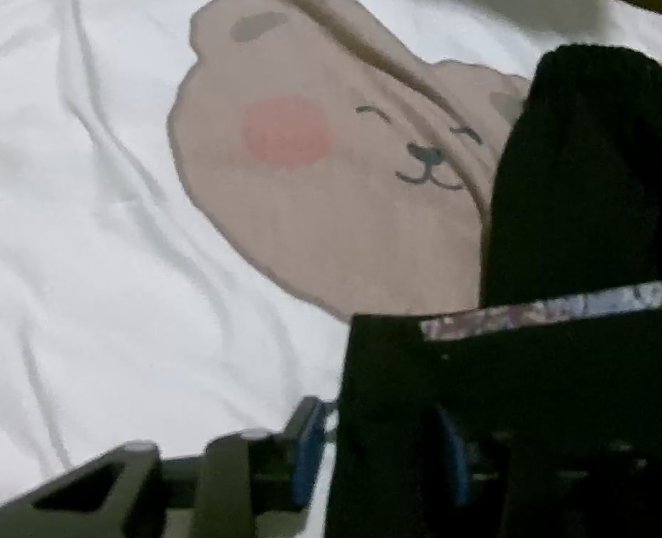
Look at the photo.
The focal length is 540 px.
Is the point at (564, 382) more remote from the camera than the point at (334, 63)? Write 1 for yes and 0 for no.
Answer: 0
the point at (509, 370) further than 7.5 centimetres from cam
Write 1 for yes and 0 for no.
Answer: 1
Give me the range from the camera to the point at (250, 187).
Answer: Depth: 19.8 centimetres.
